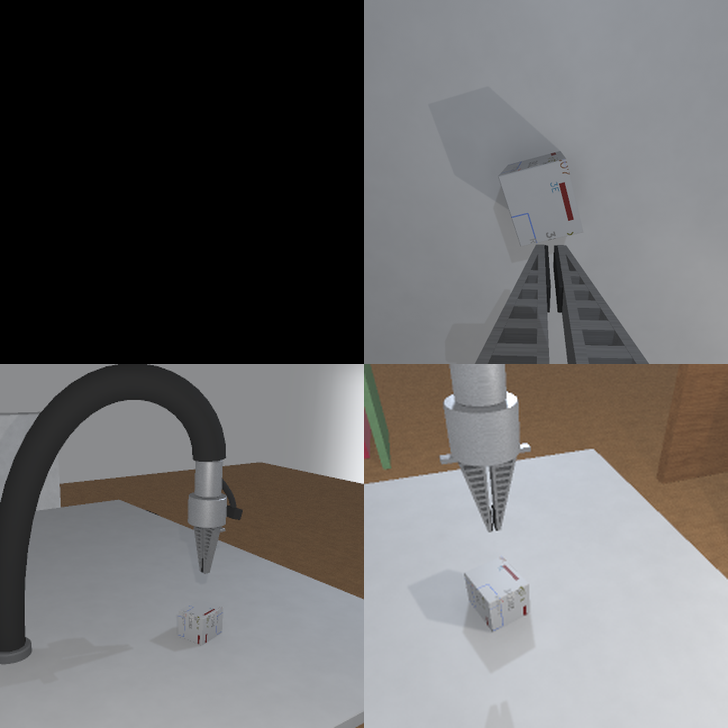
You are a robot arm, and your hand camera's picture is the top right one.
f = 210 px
The point at x=706, y=13 has a depth from the camera of 224 mm.
The picture puts the box at x=541, y=199 at a depth of 204 mm.
Seen from the camera, the point at x=701, y=99 lies at a depth of 245 mm.
The point at x=566, y=242 sits 287 mm from the camera.
A string stretched from the point at x=634, y=27 to the box at x=541, y=199 would measure 204 mm.
The front-to-back separation from the point at x=634, y=27 back to the point at x=504, y=272 is 72 mm.
As far as I can tell, the point at x=692, y=11 is 223 mm from the camera.
